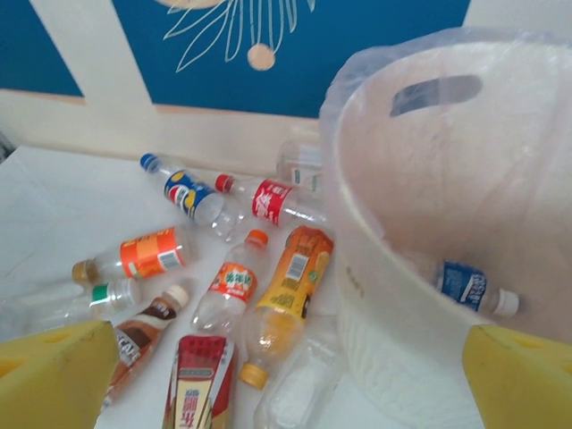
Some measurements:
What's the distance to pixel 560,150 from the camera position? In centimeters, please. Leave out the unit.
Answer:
31.3
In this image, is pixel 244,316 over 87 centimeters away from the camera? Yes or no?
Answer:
no
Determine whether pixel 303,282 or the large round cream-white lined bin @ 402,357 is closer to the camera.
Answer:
large round cream-white lined bin @ 402,357
